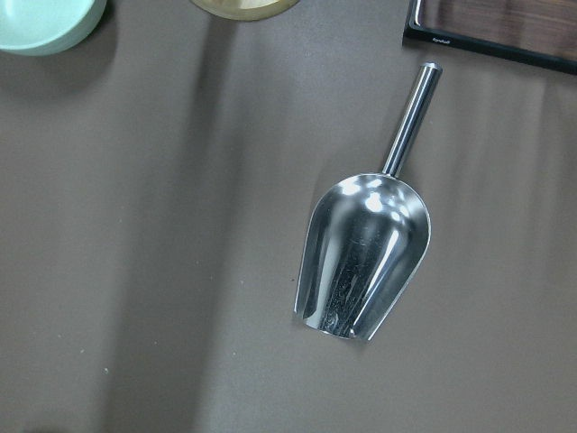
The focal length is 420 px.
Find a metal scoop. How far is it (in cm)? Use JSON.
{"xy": [370, 227], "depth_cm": 35.3}
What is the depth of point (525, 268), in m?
0.380
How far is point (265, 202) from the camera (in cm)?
37.7
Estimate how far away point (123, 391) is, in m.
0.368
